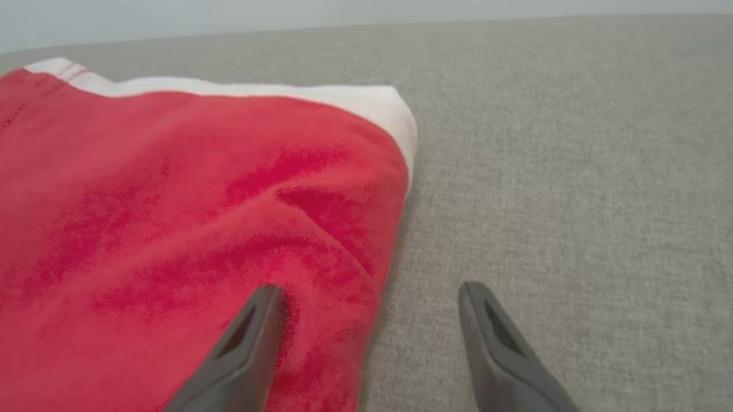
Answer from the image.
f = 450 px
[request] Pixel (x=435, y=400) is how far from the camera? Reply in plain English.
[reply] From where the picture was taken, pixel (x=435, y=400) is about 4.5 in away.
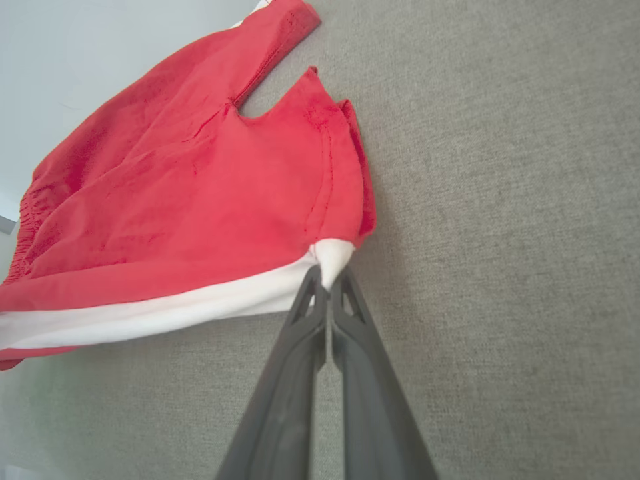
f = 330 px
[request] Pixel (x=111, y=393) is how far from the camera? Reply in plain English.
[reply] From where the picture was taken, pixel (x=111, y=393) is about 8.3 in away.
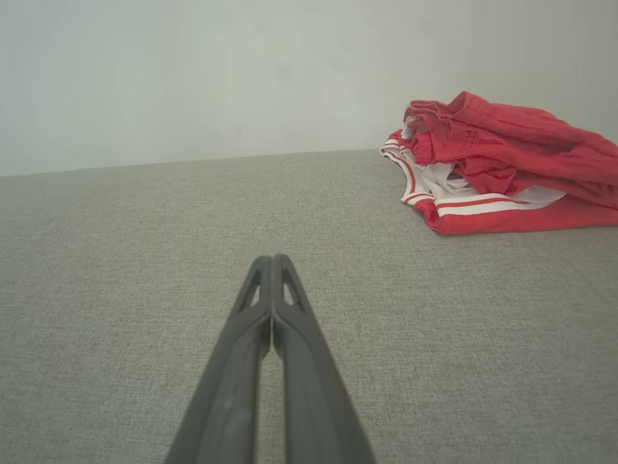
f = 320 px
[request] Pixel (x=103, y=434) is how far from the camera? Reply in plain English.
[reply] From where the picture was taken, pixel (x=103, y=434) is about 5.6 in away.
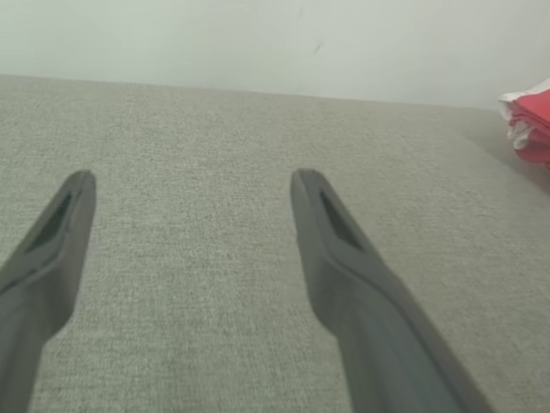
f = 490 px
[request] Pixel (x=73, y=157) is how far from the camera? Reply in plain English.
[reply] From where the picture was taken, pixel (x=73, y=157) is about 10.5 in away.
